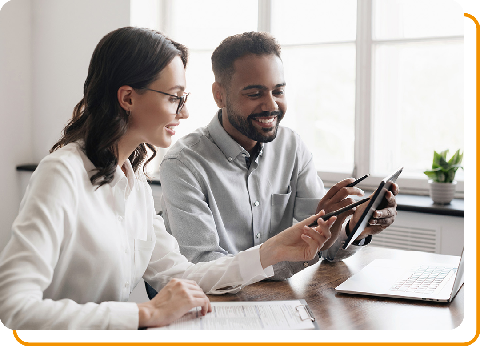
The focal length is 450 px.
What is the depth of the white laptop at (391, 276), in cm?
130.3
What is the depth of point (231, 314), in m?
1.021
